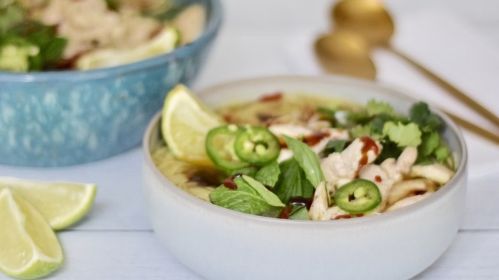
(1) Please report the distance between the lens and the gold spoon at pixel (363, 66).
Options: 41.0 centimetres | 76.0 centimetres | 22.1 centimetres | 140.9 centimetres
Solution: 76.0 centimetres
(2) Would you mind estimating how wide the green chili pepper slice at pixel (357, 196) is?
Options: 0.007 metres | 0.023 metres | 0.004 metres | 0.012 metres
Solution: 0.023 metres
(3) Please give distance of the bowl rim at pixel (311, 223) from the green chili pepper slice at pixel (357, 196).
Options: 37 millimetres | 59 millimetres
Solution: 37 millimetres
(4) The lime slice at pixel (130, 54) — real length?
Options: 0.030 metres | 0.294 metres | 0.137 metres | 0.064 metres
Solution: 0.064 metres
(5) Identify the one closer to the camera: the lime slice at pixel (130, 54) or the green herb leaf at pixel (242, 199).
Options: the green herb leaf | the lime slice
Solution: the green herb leaf
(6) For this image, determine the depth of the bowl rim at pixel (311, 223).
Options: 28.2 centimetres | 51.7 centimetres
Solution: 51.7 centimetres
